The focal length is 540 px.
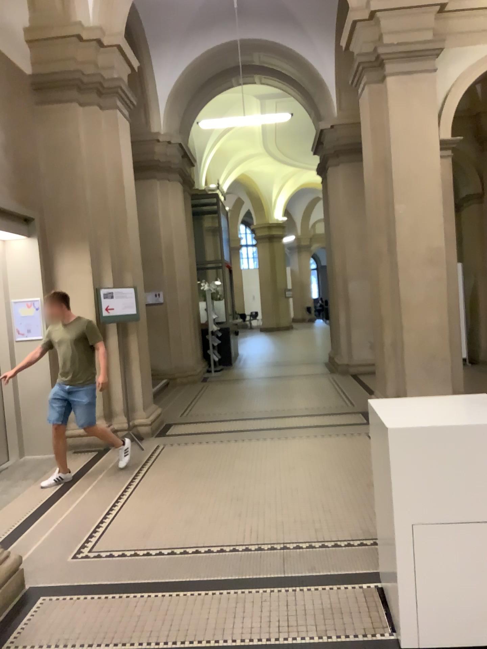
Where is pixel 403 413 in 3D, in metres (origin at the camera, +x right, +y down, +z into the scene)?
(0.72, 0.41, 2.45)

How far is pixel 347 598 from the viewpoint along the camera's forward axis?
2773 mm

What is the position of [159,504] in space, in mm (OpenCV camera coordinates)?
(-659, 1417, 4234)

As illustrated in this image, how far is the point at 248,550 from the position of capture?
11.1 ft

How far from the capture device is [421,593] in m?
2.32

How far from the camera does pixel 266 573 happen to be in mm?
3086

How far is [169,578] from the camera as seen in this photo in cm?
311

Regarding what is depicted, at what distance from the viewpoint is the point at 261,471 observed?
4.81m

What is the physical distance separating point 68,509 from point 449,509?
3.04m

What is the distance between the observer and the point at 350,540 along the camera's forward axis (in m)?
3.39

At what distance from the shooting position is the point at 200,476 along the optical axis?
480 cm

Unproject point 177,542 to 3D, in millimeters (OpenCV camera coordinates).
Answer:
(-438, 1441, 3562)

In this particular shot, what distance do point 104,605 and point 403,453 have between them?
1806 millimetres

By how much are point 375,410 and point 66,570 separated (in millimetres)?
2138

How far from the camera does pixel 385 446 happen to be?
2346mm
